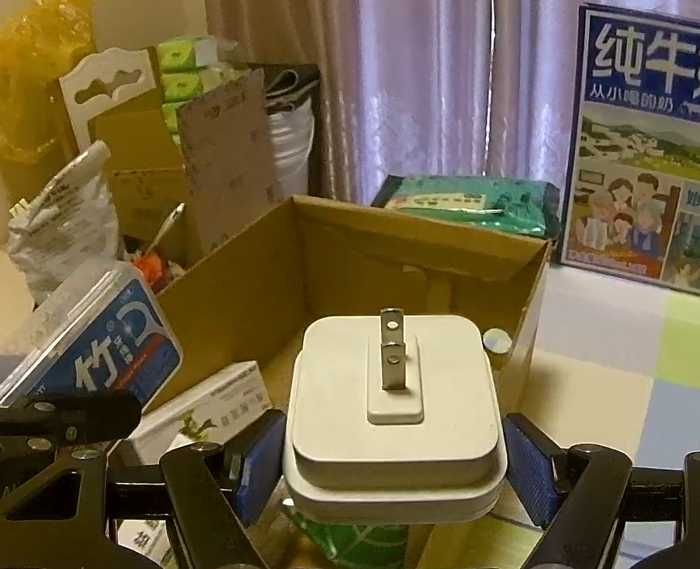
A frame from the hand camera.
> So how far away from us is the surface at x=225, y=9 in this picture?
1.662 metres
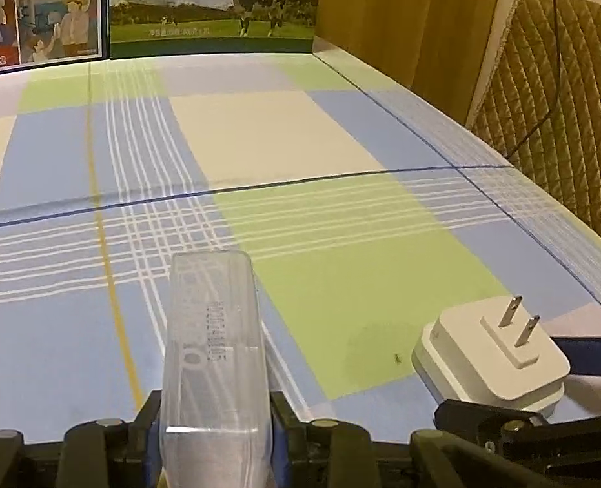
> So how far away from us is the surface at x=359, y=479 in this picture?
0.077 metres
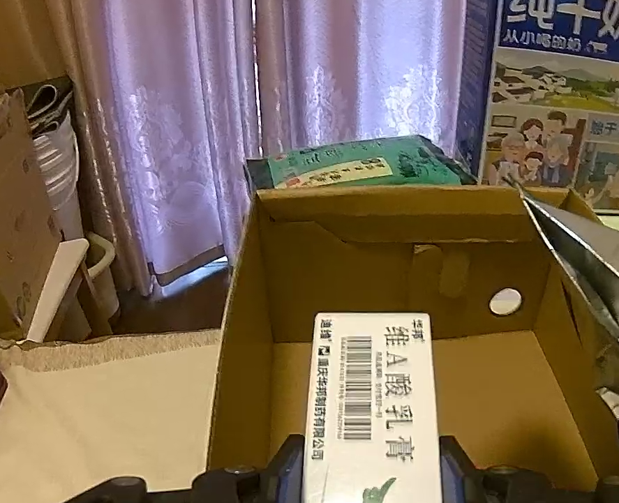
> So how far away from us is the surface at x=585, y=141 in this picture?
0.487 metres
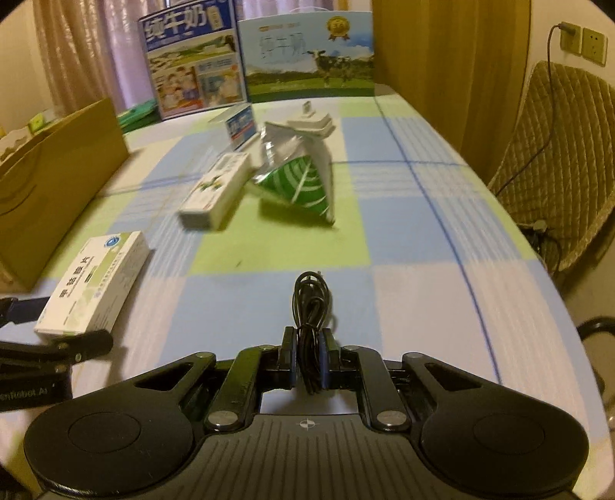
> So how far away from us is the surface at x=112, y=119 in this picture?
0.373 metres
